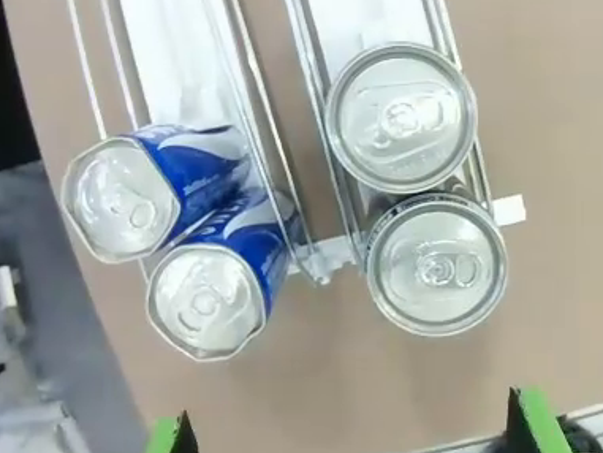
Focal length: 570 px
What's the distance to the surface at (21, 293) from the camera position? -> 1502 millimeters
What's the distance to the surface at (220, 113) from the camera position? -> 353 millimeters
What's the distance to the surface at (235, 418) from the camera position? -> 409 millimeters
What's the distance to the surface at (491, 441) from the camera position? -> 528 millimeters
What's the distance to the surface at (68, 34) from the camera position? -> 360 millimeters
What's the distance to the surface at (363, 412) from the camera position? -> 394 millimeters
